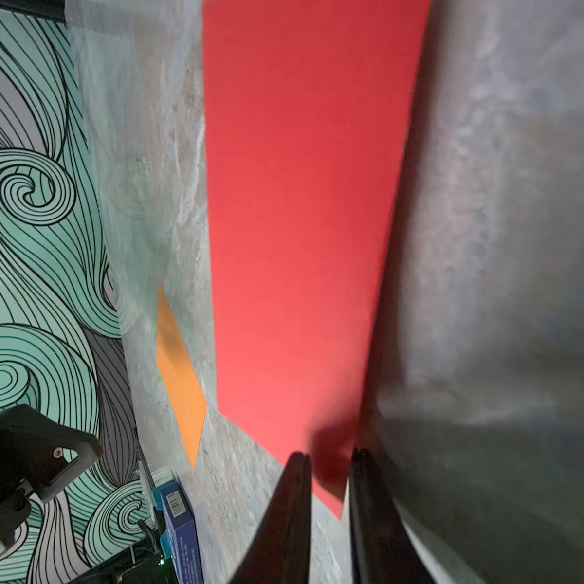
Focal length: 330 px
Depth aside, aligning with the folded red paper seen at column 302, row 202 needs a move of 0.6 centimeters left and 6.8 centimeters up.
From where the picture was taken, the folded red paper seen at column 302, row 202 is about 8.7 centimeters away.
